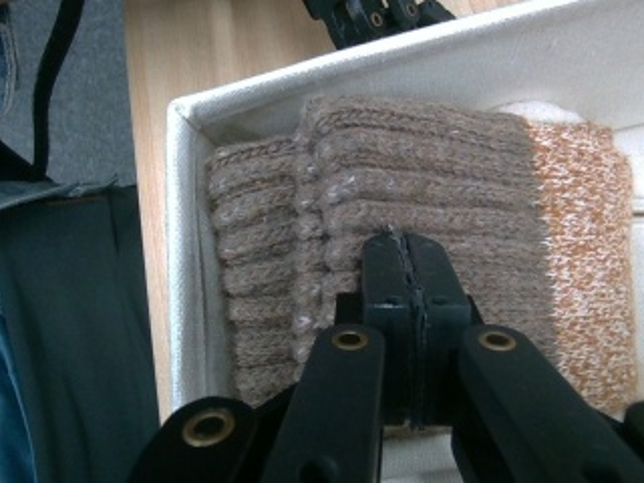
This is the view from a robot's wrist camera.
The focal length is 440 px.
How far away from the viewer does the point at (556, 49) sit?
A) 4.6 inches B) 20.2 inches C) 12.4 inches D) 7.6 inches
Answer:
A)
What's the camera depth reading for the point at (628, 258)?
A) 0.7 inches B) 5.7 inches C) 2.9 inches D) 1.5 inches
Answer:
B)
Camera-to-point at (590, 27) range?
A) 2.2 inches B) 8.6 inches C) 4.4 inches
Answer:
C)
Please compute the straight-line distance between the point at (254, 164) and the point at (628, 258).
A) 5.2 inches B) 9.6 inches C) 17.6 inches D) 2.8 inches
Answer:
A)
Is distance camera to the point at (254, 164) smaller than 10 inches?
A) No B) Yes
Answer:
B)
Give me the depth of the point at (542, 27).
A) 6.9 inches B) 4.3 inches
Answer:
B)
